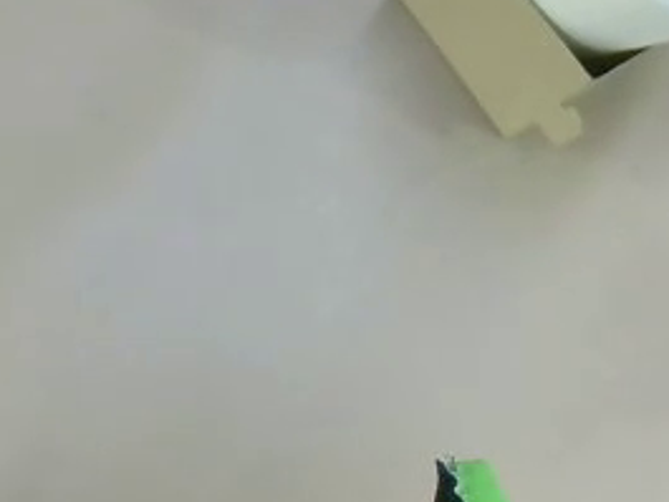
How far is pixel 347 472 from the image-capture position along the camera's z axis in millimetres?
367

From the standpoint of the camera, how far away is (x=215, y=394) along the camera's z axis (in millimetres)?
361

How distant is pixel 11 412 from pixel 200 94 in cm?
15.2

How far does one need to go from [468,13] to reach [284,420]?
0.176 meters

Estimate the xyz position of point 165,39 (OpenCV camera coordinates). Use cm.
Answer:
(-6.9, -9.0, 37.4)

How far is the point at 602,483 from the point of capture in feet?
1.267

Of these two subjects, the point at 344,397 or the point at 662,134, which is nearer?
the point at 344,397

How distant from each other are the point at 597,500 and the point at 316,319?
0.491 feet

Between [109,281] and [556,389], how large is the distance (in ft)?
0.638

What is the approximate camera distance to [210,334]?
1.193 feet

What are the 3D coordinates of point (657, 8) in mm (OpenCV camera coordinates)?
(95, -69, 249)

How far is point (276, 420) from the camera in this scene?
1.196ft

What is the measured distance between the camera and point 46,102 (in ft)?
1.188

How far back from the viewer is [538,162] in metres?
0.396

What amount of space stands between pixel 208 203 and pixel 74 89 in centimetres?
7.4

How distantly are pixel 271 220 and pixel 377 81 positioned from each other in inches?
2.98

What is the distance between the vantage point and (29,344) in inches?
13.80

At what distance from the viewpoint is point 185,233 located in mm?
366

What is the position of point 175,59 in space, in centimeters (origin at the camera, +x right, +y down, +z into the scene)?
(-6.5, -8.1, 37.3)
